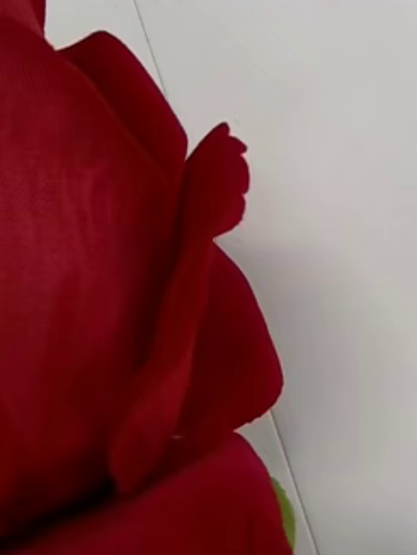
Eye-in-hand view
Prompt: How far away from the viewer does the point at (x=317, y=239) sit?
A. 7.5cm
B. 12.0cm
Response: B

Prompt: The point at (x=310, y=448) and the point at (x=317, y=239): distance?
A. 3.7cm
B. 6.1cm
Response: A

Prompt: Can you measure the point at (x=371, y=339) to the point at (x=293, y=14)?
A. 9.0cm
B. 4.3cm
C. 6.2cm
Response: C

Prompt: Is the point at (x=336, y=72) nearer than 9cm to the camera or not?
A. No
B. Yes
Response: A

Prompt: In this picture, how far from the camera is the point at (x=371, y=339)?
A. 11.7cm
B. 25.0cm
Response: A

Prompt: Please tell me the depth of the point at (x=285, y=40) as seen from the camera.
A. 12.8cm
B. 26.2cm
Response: A

